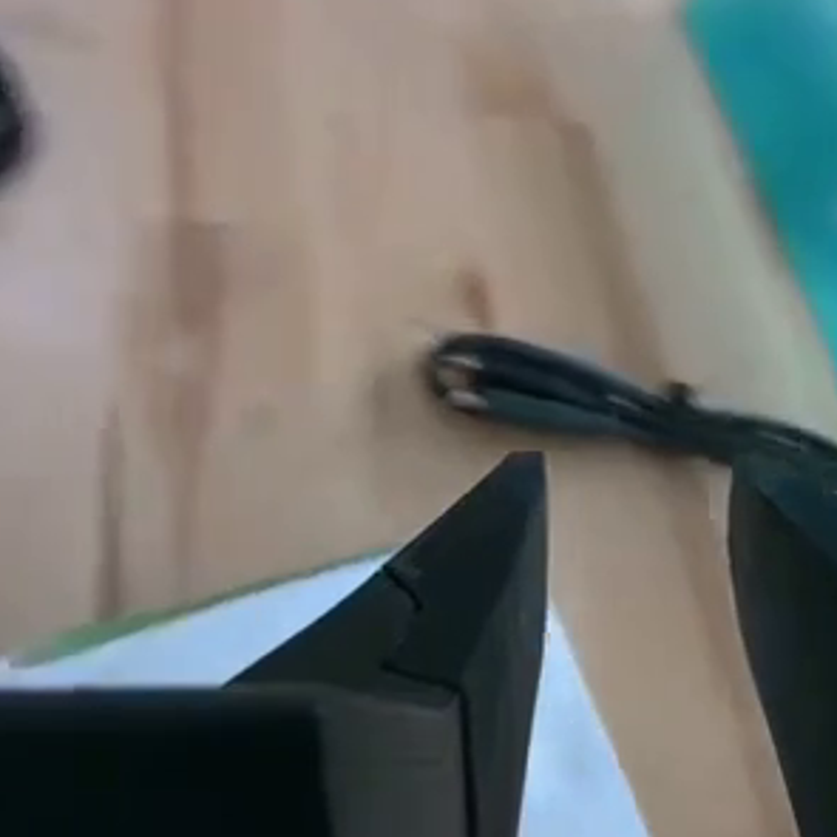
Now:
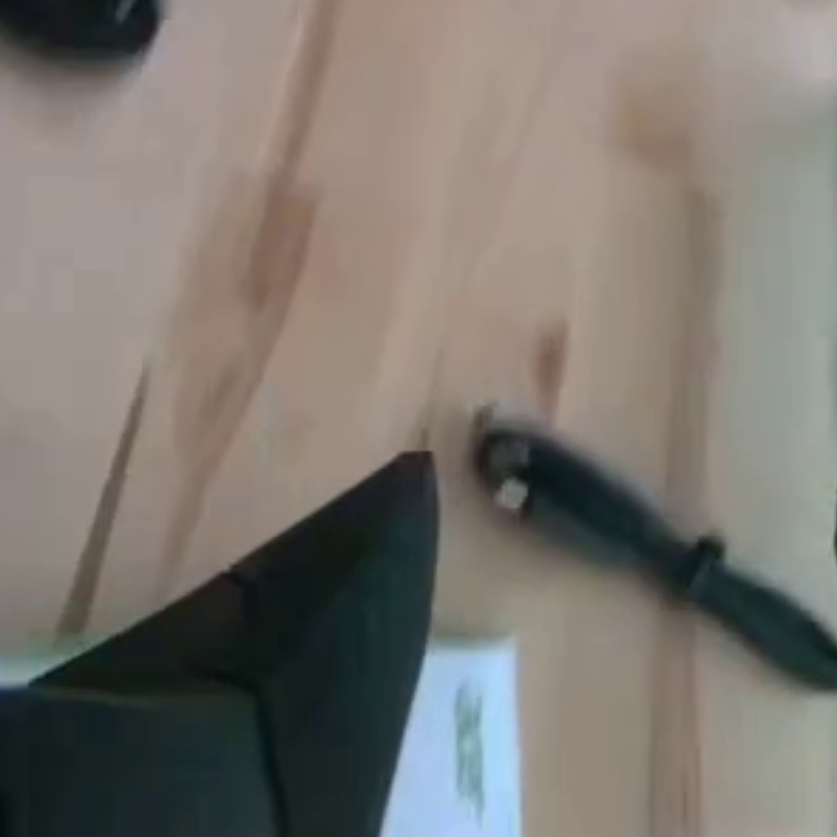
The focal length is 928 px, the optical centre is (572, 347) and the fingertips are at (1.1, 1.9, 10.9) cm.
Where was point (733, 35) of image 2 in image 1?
out of view
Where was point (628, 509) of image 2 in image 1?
[587, 381]
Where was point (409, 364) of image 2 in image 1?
[347, 334]
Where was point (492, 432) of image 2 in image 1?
[437, 357]
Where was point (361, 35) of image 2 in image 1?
[214, 91]
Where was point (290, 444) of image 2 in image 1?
[260, 425]
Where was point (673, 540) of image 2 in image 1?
[642, 397]
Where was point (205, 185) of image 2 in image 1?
[121, 241]
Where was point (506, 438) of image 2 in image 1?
[449, 355]
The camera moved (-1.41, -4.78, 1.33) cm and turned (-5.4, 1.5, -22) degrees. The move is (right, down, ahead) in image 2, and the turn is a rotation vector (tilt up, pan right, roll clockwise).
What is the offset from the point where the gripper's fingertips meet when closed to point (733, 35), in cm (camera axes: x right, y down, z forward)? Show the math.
Same point in image 1: out of view, so can't triangulate
Depth by eye ~ 29.7 cm
Right of the camera = (x - centre x) * depth / focal length = (733 - 572) * 29.7 / 928 = 5.2 cm
Down from the camera = (y - centre y) * depth / focal length = (35 - 347) * 29.7 / 928 = -10.0 cm
From the fingertips = (right, down, depth) - fingertips = (5.2, -10.0, 29.7) - (1.1, 1.9, 10.9) = (4.1, -11.9, 18.8) cm
Between the fingers? no
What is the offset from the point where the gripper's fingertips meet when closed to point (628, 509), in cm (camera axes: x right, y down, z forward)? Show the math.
Same point in image 1: (587, 381)
Lens distortion: small
With the camera's turn undone = (587, 381) rotated by (5.4, -1.5, 22) degrees = (566, 294)
Disparity in y = 294 - 509 = -215 px
Pixels from centre = 294 - 347 = -53 px
Depth = (focal length * move down - pixels from centre * move ahead) / disparity = (928 * (-4.78) - (-53) * 1.33) / (-215) = (-4435.84 - (-70.49)) / (-215) = -4365.35 / (-215) = 20.3 cm
Right of the camera = (x - centre x) * depth / focal length = (628 - 572) * 20.3 / 928 = 1.2 cm
Down from the camera = (y - centre y) * depth / focal length = (509 - 347) * 20.3 / 928 = 3.5 cm
From the fingertips = (right, down, depth) - fingertips = (1.2, 3.5, 20.3) - (1.1, 1.9, 10.9) = (0.1, 1.6, 9.4) cm
Between the fingers? no
